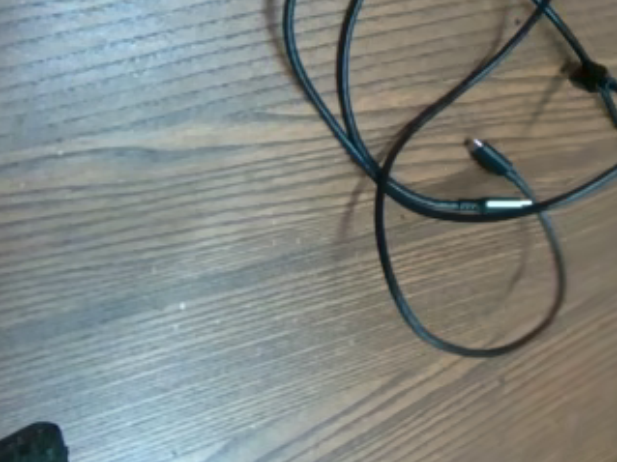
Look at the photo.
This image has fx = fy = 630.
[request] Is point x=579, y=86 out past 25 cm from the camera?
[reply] yep
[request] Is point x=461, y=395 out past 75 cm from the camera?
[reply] nope
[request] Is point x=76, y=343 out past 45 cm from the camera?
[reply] nope
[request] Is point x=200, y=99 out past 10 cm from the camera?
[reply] yep
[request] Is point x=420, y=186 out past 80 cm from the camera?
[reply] nope
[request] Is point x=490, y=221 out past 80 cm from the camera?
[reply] nope
